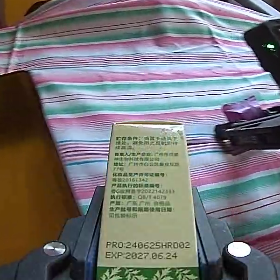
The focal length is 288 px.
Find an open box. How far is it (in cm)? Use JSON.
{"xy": [2, 147], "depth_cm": 26.9}
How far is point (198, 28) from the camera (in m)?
0.492
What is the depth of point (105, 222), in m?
0.086
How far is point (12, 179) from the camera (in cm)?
24.3
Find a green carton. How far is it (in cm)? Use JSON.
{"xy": [147, 203], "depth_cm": 9.1}
